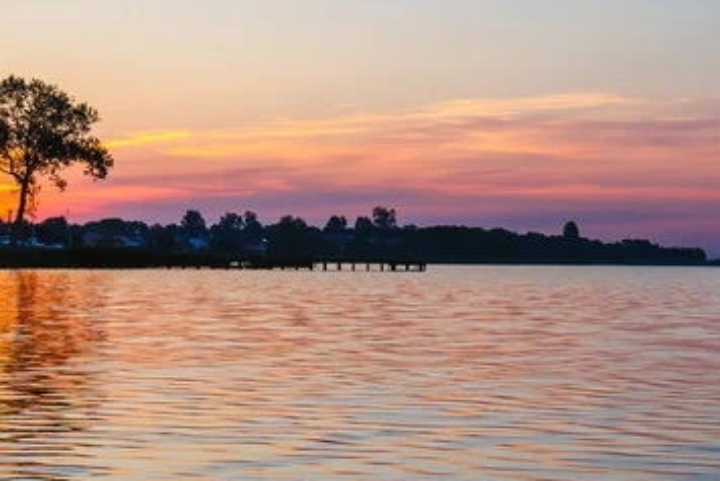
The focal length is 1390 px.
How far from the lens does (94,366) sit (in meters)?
33.2

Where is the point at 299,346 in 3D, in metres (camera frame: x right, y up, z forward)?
(-1.84, -3.19, 41.72)

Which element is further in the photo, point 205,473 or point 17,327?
point 17,327

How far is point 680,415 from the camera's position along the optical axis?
2440 centimetres

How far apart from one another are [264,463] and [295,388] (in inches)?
405

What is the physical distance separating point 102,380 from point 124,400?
13.7 ft

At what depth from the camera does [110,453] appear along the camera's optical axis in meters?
18.6

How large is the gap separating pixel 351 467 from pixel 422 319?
44.0 meters

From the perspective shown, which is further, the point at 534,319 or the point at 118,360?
the point at 534,319

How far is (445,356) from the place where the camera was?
3806 centimetres

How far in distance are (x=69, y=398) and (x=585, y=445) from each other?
1039 cm

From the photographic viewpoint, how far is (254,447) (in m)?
19.4

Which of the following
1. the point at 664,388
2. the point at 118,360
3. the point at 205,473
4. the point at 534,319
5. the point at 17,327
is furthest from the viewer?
the point at 534,319

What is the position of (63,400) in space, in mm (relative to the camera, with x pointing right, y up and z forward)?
(-5490, -2972, 25443)

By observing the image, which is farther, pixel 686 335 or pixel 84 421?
pixel 686 335

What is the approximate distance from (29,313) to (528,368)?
32273 mm

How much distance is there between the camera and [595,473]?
684 inches

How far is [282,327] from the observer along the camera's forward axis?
5219cm

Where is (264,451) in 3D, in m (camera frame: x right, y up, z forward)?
(-1.31, -2.91, 19.01)

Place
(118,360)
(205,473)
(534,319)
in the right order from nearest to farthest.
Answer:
(205,473), (118,360), (534,319)

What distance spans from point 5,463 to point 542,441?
7.78m

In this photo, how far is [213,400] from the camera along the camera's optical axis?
25517 millimetres

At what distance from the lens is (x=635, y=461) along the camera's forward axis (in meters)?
18.5
